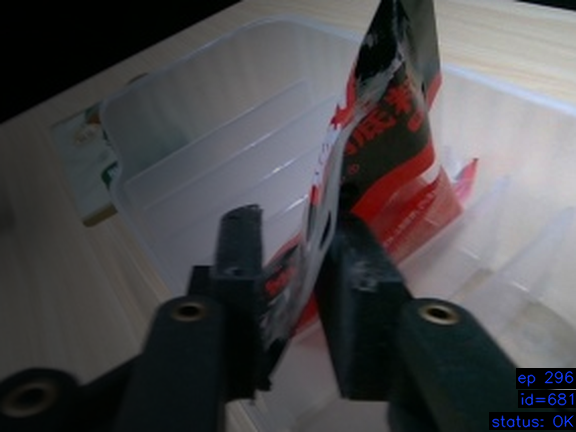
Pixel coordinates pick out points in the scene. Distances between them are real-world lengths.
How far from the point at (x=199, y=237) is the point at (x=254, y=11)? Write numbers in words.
four hundred seven millimetres
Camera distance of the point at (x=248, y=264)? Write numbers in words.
seventy-seven millimetres
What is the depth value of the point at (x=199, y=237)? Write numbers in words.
two hundred four millimetres
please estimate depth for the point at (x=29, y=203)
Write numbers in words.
three hundred forty-two millimetres
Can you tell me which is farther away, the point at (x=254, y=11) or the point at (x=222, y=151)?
the point at (x=254, y=11)
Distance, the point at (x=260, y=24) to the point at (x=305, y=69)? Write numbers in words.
thirty-eight millimetres
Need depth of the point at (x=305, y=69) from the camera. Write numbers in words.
two hundred seventy millimetres
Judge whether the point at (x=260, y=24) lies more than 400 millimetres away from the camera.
no
